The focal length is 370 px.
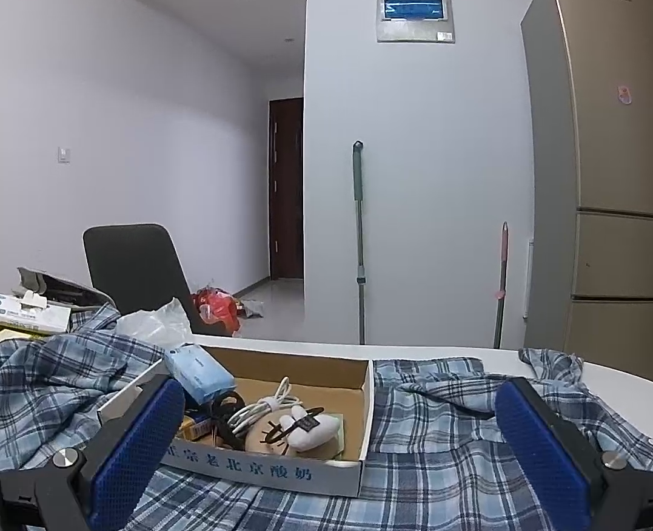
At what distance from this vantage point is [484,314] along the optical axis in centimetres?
142.7

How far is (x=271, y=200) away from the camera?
437.9 cm

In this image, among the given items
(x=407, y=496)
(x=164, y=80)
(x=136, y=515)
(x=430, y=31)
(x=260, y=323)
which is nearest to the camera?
(x=136, y=515)

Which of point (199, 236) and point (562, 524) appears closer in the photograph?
point (562, 524)

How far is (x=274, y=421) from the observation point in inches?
12.62

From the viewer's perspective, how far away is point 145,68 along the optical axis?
2.076 m

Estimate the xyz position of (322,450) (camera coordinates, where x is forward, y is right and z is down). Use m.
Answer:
(0.285, -0.004, 0.154)

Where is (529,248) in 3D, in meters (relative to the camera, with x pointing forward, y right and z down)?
(1.346, 0.818, -0.071)

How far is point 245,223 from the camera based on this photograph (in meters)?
3.849

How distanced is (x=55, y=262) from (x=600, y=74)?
240.3 centimetres

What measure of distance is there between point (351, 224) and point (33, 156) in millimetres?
1596

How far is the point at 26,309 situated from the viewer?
475 millimetres

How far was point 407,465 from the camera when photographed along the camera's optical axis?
0.949 ft

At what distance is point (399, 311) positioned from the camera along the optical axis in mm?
1509

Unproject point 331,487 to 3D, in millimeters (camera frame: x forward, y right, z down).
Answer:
(250, 3, 170)

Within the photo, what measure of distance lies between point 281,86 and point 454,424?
4.488 m

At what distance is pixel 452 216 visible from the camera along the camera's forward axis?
1409 mm

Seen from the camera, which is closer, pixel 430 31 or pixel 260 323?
pixel 430 31

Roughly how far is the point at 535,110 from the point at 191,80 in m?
2.581

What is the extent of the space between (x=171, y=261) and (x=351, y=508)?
3.281 ft

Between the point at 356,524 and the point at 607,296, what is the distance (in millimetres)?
1022

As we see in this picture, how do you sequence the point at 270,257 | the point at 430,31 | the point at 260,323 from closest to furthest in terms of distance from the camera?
1. the point at 430,31
2. the point at 260,323
3. the point at 270,257

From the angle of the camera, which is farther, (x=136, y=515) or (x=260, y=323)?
(x=260, y=323)
